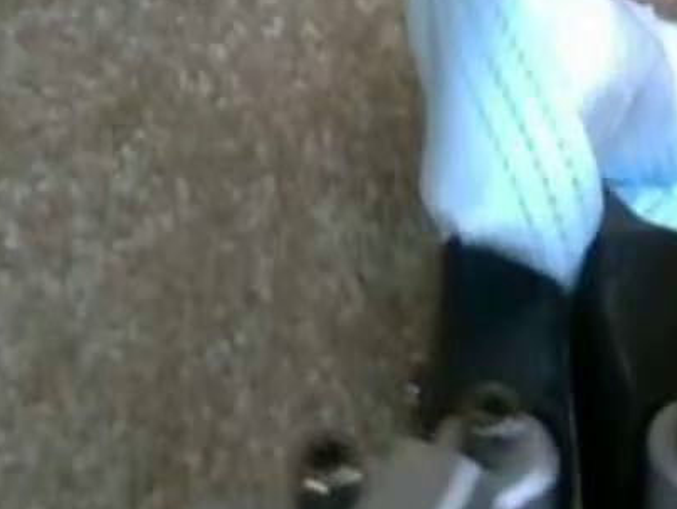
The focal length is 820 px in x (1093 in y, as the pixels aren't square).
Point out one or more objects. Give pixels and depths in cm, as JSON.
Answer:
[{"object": "tissue", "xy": [629, 101], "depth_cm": 12.5}]

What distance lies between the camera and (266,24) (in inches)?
7.15

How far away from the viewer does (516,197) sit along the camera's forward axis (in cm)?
11.5

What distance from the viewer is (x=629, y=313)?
103mm

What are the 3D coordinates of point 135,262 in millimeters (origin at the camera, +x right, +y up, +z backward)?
(-36, -1, -158)

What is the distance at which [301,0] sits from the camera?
18.3cm

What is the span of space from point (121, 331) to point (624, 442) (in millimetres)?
92

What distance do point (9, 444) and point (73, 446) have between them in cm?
1.1

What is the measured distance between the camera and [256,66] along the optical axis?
6.94 inches

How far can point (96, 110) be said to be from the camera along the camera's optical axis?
0.176 metres

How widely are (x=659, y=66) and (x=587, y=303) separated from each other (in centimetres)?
3.7

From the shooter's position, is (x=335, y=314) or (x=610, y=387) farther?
(x=335, y=314)

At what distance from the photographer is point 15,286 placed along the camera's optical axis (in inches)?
6.28

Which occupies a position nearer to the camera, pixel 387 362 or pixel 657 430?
pixel 657 430

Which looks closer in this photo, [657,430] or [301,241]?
[657,430]

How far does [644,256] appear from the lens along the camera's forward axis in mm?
110

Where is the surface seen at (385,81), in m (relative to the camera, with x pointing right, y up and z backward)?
(0.011, 0.027, -0.170)

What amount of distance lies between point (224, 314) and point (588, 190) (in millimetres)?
68
